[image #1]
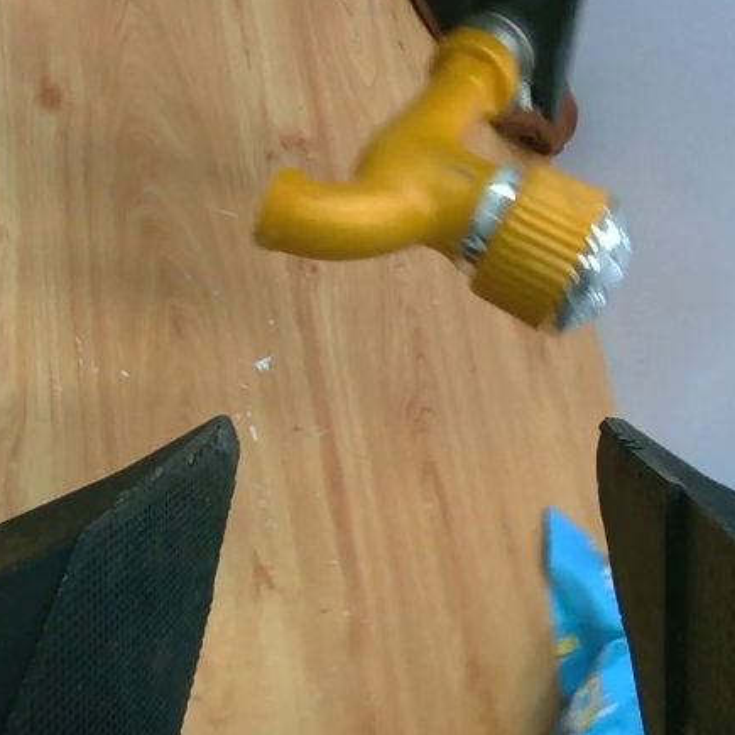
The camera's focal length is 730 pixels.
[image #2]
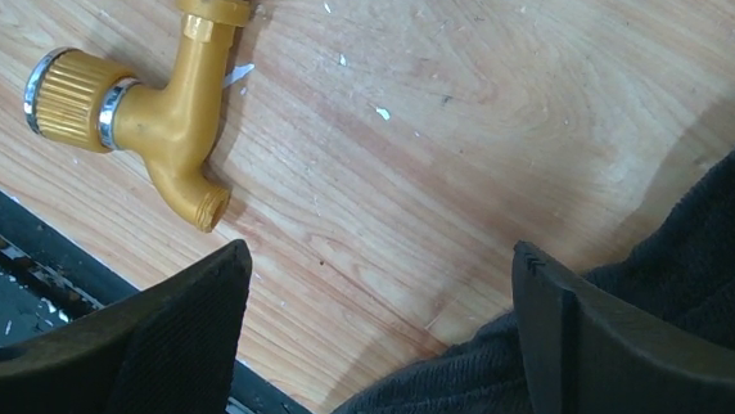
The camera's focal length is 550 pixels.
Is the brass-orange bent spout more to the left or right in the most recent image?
Left.
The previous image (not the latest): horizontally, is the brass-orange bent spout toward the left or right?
Right.
